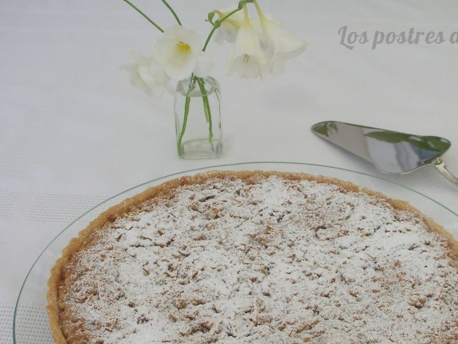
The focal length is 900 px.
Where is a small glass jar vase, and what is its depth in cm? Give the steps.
Location: (198, 118)
Edge pixels: (196, 76), (199, 158)
Size in pixels = sqrt((199 - 196)**2 + (158 - 76)**2) = 82 px
Physical size ~ 6.5 cm
Depth = focal length * physical size / size in pixels = 900 * 6.5 / 82 = 71.3 cm
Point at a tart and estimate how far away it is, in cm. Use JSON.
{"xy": [265, 316], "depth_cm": 54.8}
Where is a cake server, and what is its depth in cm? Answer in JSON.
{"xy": [430, 154], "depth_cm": 72.3}
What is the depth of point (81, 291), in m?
0.56
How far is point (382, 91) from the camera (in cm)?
84.4
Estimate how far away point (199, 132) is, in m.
0.73
